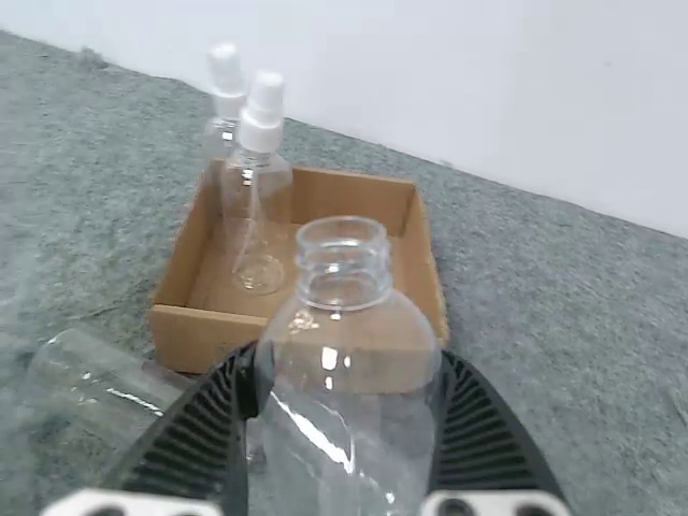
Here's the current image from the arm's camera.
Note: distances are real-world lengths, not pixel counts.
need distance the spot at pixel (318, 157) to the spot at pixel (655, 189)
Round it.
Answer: 39cm.
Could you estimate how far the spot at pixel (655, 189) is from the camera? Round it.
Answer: 56cm.
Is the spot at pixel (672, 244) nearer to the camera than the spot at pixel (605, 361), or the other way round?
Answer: The spot at pixel (605, 361).
